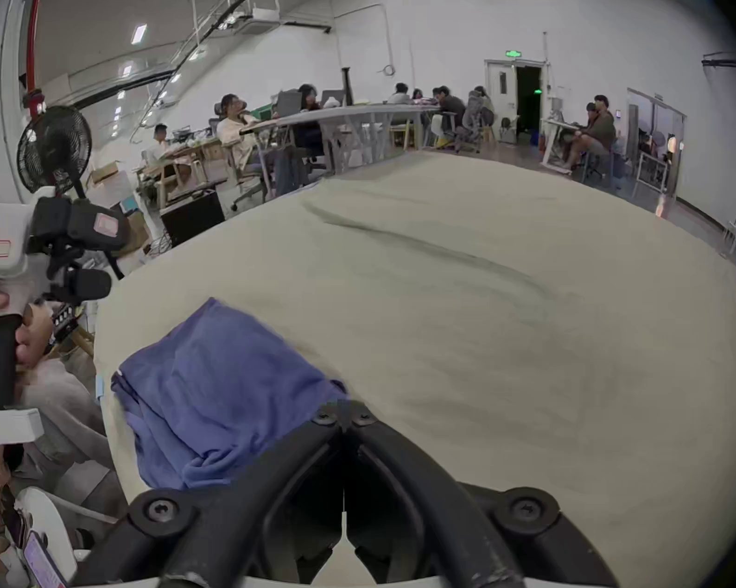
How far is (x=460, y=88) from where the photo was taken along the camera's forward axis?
16.334 ft

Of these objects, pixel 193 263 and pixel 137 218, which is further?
pixel 137 218

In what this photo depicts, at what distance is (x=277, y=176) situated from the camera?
1997mm

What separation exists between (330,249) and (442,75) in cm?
731.9

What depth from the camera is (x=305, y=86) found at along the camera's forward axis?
2.105 metres

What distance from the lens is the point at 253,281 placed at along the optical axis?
0.406m

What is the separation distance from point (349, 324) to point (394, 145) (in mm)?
5230

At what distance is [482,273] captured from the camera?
1.237 ft

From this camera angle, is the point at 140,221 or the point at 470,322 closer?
the point at 470,322

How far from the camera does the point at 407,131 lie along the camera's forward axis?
4041mm

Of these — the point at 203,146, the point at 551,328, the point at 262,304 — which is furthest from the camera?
the point at 203,146

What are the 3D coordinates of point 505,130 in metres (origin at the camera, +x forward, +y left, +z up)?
(4.938, -3.365, 3.789)

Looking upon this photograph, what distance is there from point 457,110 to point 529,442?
15.209 feet

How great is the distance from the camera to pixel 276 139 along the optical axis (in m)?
1.929

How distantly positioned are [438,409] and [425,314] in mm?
125

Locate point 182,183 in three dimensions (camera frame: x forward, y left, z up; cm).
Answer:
(282.4, 254.7, 154.9)

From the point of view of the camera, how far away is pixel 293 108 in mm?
1796

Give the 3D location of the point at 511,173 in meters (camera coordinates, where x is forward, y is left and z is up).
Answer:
(0.885, -0.584, 0.470)

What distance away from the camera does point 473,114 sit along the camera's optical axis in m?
3.390

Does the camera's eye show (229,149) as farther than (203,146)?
No

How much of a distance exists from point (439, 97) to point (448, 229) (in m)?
4.559

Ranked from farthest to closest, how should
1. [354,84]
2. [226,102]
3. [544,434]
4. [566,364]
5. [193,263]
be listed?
[354,84]
[226,102]
[193,263]
[566,364]
[544,434]

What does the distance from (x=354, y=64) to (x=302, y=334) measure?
8892 mm
